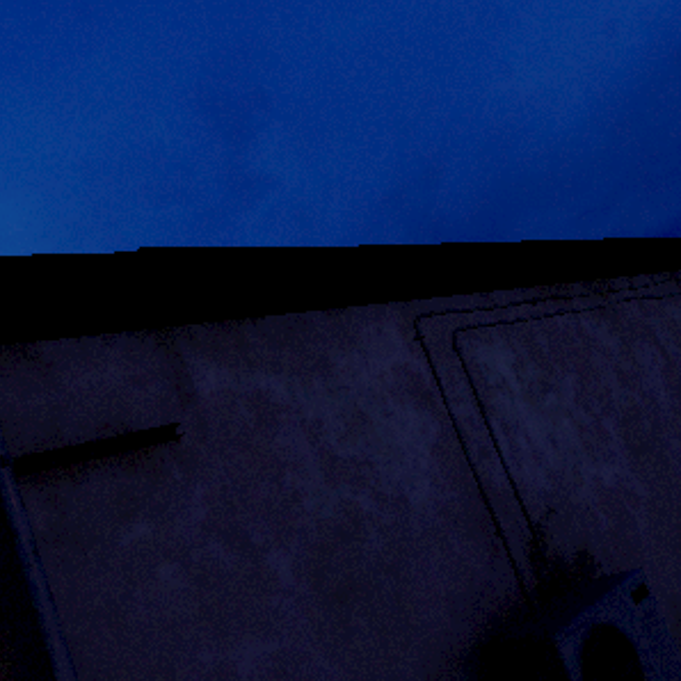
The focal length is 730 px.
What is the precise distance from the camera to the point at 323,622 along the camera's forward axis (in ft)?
8.41

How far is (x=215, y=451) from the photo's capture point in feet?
8.55

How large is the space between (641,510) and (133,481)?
3.01 metres

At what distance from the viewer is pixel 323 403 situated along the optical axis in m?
3.00

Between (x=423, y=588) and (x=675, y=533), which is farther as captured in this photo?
(x=675, y=533)

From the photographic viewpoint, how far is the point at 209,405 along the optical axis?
2669 millimetres

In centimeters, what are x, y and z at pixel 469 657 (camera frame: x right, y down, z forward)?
(53, 131, 289)

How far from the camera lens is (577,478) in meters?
3.85

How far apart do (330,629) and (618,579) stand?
1373 mm

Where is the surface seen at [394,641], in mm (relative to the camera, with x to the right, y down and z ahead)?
(207, 1156, 2708)

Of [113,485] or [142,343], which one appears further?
[142,343]

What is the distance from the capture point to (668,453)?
4.56m

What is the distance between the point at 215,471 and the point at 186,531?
244mm

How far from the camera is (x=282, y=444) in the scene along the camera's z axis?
2790mm

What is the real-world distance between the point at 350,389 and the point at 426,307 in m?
0.77

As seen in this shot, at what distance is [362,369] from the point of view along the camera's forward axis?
127 inches

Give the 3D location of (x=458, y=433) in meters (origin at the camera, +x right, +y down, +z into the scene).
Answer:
(0.56, 0.45, 3.40)

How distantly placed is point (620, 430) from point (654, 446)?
0.36 metres

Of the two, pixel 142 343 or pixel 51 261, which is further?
pixel 142 343

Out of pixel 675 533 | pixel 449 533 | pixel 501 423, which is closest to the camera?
pixel 449 533

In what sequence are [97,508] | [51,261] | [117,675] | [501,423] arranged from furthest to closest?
[501,423] → [51,261] → [97,508] → [117,675]

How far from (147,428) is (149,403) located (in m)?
0.09

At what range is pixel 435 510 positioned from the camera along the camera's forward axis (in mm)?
3123
